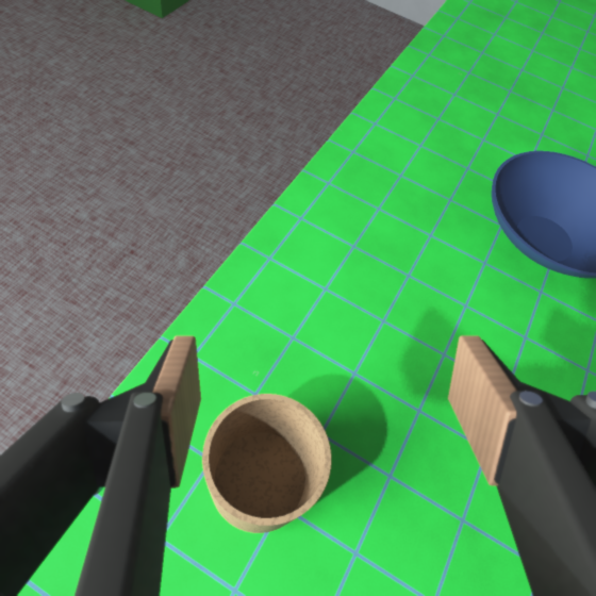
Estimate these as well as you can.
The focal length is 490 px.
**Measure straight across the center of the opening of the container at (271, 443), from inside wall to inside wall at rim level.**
0.054 metres.

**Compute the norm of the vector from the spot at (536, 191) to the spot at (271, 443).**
0.298 metres.

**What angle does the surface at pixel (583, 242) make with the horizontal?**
35 deg.

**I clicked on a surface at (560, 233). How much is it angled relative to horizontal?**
1 deg.

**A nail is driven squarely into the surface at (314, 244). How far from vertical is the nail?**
0 deg.

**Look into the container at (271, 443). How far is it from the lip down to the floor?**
0.049 metres.

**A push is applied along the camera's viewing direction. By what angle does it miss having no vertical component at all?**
58 deg.

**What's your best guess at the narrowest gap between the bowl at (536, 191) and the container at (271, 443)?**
0.200 metres.

